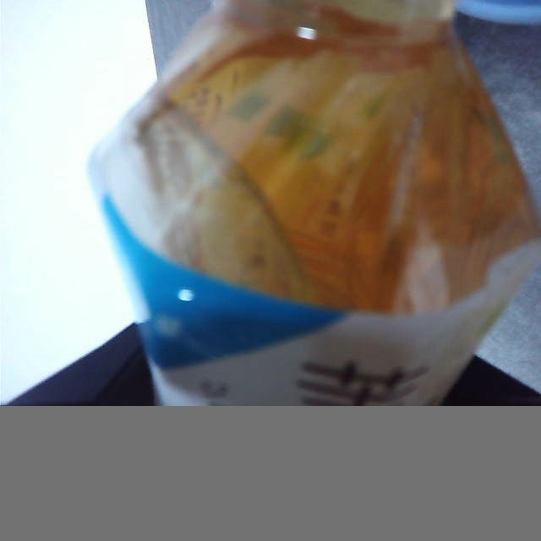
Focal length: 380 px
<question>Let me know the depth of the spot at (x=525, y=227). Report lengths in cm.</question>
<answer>20.8</answer>
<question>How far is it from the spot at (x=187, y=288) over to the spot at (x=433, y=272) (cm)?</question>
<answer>15.1</answer>
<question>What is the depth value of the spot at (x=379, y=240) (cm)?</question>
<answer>22.2</answer>
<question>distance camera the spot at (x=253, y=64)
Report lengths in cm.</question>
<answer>28.0</answer>
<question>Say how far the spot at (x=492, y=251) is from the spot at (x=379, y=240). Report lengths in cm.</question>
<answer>6.6</answer>
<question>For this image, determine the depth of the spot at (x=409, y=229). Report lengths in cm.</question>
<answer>22.4</answer>
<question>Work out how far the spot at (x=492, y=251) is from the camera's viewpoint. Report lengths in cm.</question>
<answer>22.4</answer>
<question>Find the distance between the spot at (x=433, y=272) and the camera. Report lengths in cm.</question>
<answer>22.1</answer>
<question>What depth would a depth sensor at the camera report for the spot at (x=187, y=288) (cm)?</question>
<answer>24.9</answer>
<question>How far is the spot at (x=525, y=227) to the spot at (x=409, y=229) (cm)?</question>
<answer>5.9</answer>
